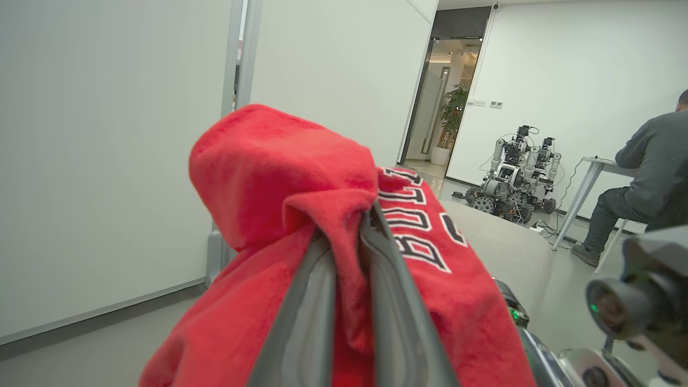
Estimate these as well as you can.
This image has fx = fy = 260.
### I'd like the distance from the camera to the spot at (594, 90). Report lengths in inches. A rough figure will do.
114 in

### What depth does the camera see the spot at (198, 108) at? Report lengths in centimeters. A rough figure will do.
68 cm

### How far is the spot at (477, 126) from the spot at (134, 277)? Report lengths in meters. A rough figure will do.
4.12 m

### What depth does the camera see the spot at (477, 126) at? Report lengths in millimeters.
3775 mm

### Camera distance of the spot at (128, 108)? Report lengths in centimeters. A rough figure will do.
57 cm

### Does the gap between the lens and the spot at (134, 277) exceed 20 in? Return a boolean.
true

